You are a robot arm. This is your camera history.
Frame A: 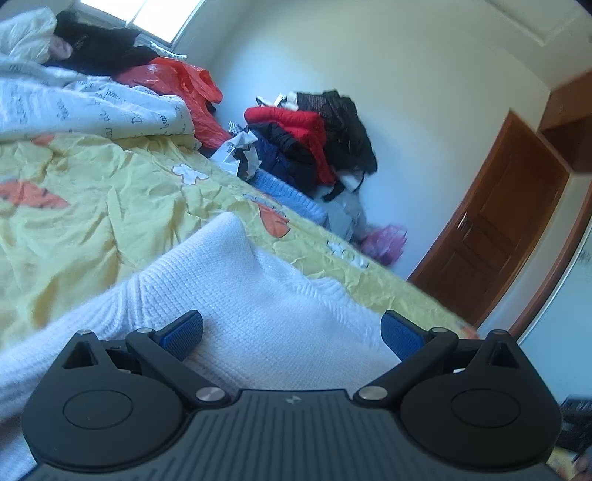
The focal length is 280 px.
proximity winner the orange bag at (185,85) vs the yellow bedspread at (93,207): the yellow bedspread
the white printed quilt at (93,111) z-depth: 286 mm
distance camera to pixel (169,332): 101 mm
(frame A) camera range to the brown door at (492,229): 1909 mm
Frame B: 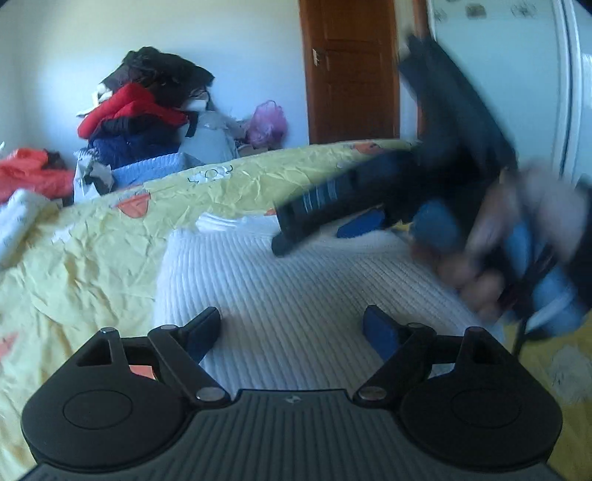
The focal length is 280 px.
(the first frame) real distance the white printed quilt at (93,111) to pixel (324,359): 426 mm
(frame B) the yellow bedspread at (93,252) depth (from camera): 330 mm
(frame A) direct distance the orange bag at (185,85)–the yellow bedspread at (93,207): 680 mm
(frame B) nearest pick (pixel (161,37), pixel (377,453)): pixel (377,453)
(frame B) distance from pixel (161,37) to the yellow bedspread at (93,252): 2220 mm
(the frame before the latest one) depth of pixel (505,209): 1845 mm
